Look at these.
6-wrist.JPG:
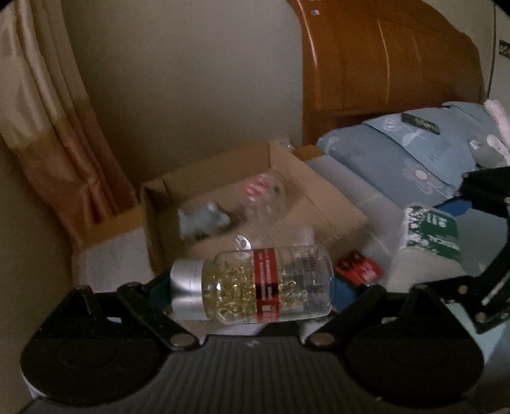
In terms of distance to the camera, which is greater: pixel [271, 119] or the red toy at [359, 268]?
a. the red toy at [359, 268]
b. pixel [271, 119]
b.
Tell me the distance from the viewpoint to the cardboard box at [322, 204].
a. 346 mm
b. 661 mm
a.
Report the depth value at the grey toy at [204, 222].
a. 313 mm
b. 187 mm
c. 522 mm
a.
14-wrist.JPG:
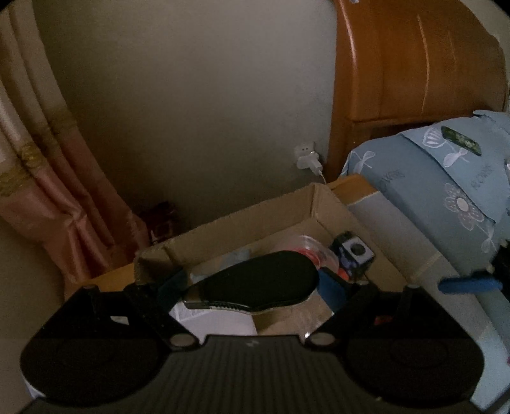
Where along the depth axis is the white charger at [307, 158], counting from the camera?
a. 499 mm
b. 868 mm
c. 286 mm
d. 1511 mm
b.
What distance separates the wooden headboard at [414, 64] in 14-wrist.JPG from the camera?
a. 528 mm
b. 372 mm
a.
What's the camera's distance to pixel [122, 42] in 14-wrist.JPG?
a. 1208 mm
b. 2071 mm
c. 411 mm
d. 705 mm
c.
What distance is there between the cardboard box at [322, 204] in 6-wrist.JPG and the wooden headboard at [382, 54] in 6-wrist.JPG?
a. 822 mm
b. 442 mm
a.
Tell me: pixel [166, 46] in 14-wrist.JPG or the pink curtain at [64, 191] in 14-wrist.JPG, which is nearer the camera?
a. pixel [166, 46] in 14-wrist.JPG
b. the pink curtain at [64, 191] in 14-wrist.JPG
b.
